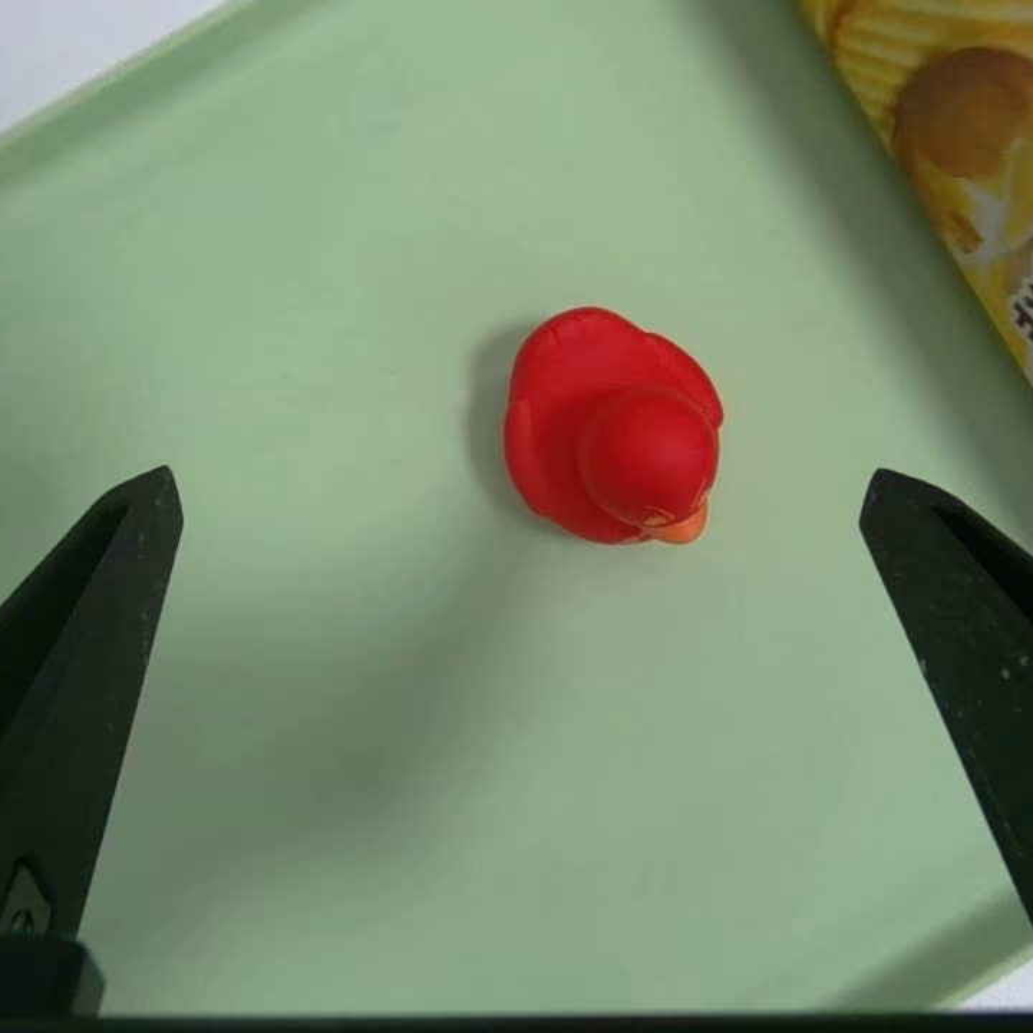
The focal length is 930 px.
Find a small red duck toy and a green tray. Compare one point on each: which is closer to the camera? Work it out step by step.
Small red duck toy: pixel (616, 406), depth ≈ 17.7 cm
Green tray: pixel (545, 772), depth ≈ 20.9 cm
Compare the depths: 17.7 < 20.9
Closer to the camera: small red duck toy
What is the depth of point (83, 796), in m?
0.089
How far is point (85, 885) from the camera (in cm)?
8.9
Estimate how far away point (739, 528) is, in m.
0.212
